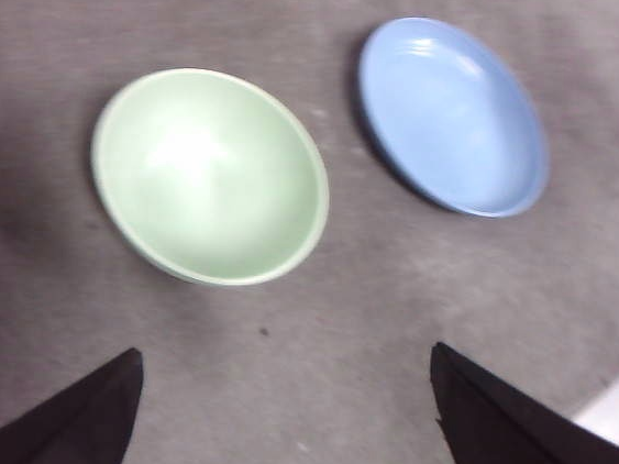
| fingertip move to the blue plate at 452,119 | right 6.1 inches / up 0.5 inches / forward 14.9 inches |
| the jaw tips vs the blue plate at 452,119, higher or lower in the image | lower |
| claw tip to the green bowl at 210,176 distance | 9.2 inches |
